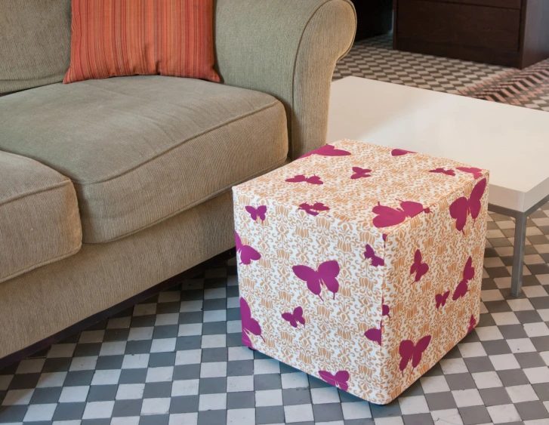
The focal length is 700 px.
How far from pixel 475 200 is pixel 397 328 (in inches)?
12.5

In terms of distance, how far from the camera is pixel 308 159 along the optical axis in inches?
61.1

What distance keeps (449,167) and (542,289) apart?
511 mm

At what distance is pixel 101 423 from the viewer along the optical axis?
4.54ft

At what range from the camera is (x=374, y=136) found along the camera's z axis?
2010mm

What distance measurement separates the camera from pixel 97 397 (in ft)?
4.78

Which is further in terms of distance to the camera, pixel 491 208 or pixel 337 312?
pixel 491 208

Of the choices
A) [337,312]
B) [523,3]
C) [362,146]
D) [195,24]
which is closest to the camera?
[337,312]

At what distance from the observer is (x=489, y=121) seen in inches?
81.2

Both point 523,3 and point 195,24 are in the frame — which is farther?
point 523,3

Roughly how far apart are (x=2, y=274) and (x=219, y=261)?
0.66 m

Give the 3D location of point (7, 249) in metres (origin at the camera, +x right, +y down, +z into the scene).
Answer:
(-0.49, 0.07, 1.29)

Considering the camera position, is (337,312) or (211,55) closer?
(337,312)

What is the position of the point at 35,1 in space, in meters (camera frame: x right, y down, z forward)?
(-0.67, -0.59, 1.96)

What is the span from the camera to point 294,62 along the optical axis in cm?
178

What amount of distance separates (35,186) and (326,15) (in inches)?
33.7

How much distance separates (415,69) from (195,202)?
96.1 inches

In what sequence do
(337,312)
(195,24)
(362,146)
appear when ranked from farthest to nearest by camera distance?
(195,24) > (362,146) > (337,312)

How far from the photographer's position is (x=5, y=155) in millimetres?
1481

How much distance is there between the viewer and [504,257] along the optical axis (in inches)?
75.2

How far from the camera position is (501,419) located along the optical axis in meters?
1.34

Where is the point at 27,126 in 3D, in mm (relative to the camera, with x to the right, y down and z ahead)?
(-567, -198, 1617)

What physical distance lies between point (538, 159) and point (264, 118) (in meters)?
0.70
